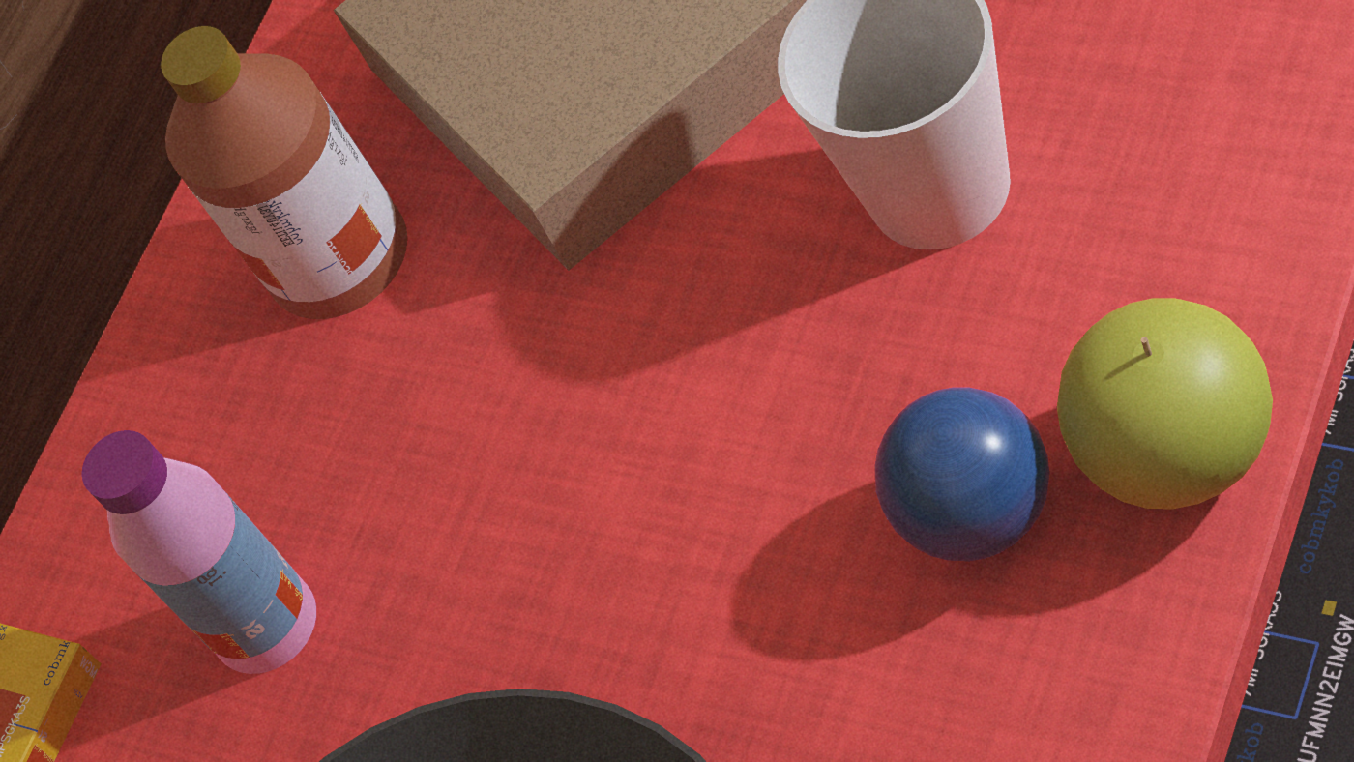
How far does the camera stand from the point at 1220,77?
124.3cm

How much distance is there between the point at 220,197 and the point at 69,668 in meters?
0.21

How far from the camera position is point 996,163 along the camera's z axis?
1212 mm

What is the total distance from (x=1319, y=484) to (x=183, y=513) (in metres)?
1.05

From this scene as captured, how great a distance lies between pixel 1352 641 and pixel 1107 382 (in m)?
0.88

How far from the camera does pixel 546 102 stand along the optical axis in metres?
1.28

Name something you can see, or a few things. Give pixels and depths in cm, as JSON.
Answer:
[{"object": "bottle", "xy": [200, 554], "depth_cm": 115.4}, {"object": "ball", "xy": [961, 474], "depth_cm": 110.8}]

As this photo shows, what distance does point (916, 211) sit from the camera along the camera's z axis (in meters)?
1.21

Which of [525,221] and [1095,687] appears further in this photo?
[525,221]

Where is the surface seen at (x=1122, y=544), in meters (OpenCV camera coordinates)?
(0.174, 0.064, 1.144)

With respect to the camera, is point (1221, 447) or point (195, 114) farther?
point (195, 114)

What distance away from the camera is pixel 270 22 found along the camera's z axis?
1423 millimetres

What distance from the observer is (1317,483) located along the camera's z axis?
1.99 m

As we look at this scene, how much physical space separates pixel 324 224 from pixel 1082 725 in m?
0.40

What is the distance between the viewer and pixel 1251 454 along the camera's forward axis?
1.11 meters

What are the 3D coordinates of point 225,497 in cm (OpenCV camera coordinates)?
(-18.0, 4.7, 117.0)

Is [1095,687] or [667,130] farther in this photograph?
[667,130]

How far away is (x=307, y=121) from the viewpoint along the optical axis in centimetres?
123.5
